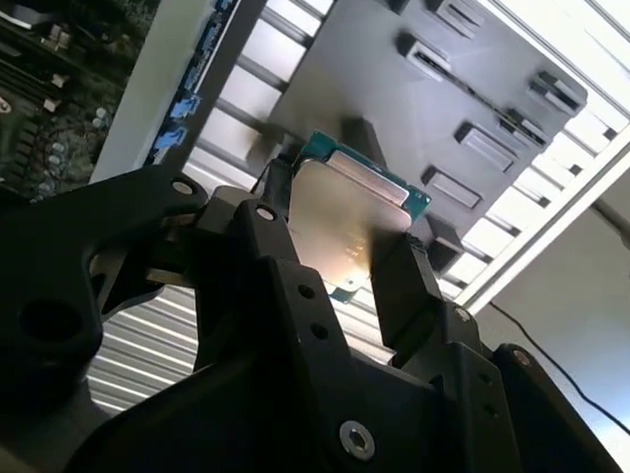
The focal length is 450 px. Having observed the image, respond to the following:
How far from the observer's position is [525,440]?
97 mm

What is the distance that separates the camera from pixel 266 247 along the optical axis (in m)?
0.097

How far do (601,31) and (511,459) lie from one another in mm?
392

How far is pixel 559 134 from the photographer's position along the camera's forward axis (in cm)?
39.3

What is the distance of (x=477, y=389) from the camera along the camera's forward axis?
86mm

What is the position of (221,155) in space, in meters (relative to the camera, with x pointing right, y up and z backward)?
(-0.081, 0.071, -0.395)

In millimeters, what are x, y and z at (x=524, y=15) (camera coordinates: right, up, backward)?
(161, 170, -341)

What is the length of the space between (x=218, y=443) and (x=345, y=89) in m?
0.335

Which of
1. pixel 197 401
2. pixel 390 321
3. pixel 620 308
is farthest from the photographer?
pixel 620 308

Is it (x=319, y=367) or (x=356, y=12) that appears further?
(x=356, y=12)

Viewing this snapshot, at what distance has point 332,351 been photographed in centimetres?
7.5

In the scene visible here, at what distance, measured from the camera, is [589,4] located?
33.9cm

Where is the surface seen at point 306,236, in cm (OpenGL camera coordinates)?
(-0.3, 0.0, -14.9)

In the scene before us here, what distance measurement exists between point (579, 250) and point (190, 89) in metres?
1.581

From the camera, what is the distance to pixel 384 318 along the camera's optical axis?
13.8 centimetres

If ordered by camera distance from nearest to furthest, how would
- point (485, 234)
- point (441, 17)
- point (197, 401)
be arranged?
point (197, 401)
point (441, 17)
point (485, 234)

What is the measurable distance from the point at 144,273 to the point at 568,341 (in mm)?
1978

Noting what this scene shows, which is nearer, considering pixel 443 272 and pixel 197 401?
pixel 197 401

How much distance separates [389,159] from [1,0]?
28.4 centimetres

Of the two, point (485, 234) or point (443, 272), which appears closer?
point (443, 272)

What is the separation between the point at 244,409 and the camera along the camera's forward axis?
2.74 inches

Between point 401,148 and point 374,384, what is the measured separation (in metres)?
0.330

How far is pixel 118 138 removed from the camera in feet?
0.683
